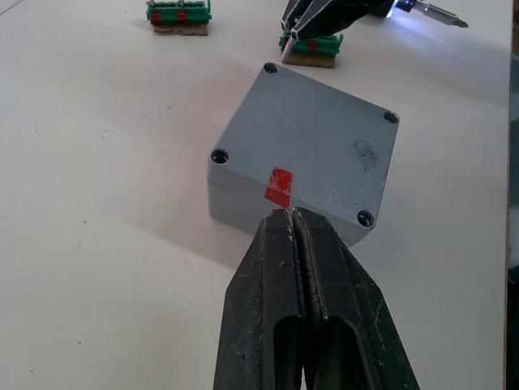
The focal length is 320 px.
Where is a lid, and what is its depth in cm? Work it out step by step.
Position in the image: (308, 150)
Opposite edges: (231, 118), (384, 179)
Span in pixels = √((384 - 231)² + (179 - 118)²) = 165 px
Physical span ≈ 7.6 cm
Depth = focal length × physical span / span in pixels = 320 × 7.6 / 165 = 14.7 cm
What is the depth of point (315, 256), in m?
0.07
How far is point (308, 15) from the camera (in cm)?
15.2
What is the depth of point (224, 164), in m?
0.14
